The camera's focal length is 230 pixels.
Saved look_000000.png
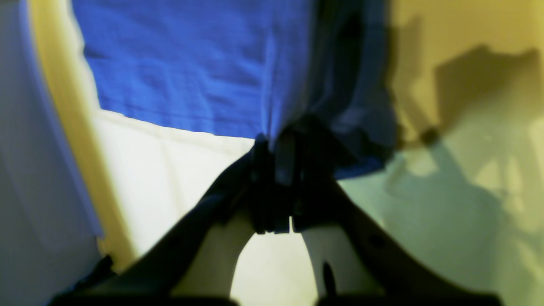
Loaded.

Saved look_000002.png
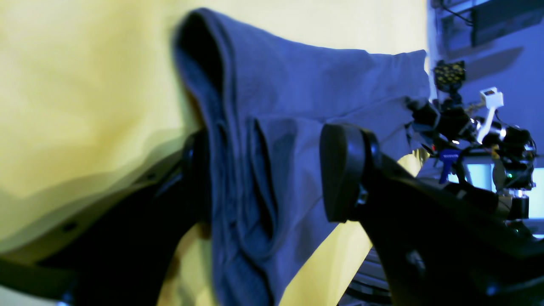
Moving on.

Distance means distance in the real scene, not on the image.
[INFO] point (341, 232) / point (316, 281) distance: 5 cm
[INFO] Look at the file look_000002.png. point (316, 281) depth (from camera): 19 cm
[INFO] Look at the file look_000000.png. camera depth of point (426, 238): 16 cm
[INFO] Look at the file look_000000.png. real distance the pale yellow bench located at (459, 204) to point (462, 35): 9 cm
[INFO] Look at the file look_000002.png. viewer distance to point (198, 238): 10 cm
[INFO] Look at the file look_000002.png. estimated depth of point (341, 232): 22 cm
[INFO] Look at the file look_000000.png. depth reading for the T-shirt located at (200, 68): 18 cm
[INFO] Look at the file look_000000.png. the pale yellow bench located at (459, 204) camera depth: 14 cm
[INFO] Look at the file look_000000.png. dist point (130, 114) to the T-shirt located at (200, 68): 12 cm
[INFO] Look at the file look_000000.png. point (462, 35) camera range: 11 cm
